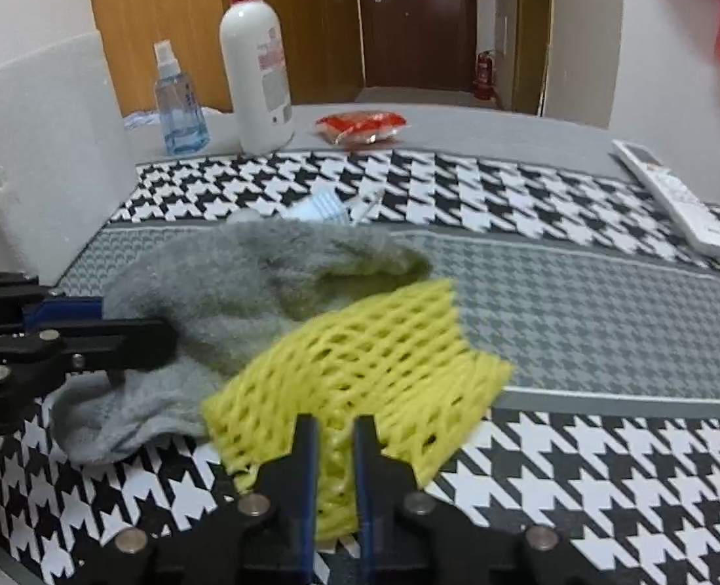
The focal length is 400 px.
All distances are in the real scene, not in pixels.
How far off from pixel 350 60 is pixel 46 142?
10.710ft

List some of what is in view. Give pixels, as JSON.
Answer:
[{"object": "yellow foam net", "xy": [367, 356]}]

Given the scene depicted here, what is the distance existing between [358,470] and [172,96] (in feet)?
1.323

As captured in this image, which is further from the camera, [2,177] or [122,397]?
[2,177]

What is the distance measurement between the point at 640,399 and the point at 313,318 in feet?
0.484

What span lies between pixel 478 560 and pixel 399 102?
341.8 centimetres

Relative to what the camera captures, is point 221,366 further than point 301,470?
Yes

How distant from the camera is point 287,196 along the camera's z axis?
28.3 centimetres

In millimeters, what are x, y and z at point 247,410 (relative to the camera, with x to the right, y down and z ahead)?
(-38, 40, 128)

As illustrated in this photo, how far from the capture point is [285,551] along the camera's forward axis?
0.065 m

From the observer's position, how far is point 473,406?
0.133 m

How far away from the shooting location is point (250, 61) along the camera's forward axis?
0.289m

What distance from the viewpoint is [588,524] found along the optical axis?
0.349 ft

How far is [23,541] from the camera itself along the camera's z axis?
0.097 meters

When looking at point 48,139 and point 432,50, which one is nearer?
point 48,139

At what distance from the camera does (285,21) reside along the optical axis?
1.596 meters

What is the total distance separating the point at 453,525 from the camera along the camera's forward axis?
70mm

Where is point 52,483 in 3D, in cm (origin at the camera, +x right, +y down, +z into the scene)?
(-13.1, 8.0, 11.9)
